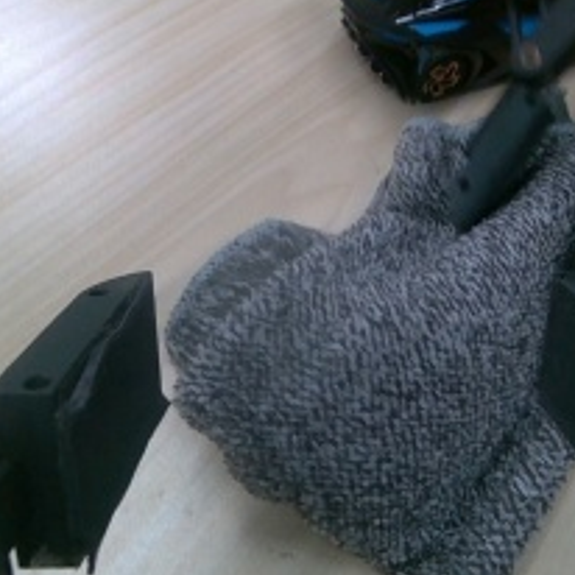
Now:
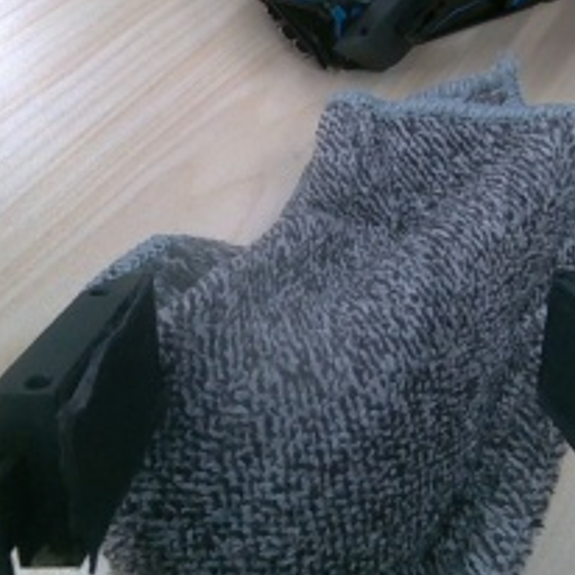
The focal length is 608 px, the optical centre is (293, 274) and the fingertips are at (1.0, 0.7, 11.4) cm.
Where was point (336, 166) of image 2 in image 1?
[410, 176]
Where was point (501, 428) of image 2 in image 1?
[525, 419]
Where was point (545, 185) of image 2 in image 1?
out of view
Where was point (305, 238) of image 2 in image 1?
[386, 229]
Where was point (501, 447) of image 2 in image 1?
[524, 437]
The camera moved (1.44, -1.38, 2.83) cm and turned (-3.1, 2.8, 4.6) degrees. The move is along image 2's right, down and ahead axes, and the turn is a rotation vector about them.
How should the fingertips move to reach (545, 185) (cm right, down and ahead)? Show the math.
Match in image 1: out of view, so can't triangulate
Depth ≈ 12.6 cm
Right of the camera = (x − centre x) × depth ÷ focal length = (545 − 293) × 12.6 ÷ 608 = 5.2 cm
Down from the camera = (y − centre y) × depth ÷ focal length = (185 − 274) × 12.6 ÷ 608 = -1.8 cm
Offset = (right, down, depth) − fingertips = (5.2, -1.8, 12.6) − (1.0, 0.7, 11.4) = (4.2, -2.5, 1.2) cm
If I closed now, would that point be between the fingertips? no
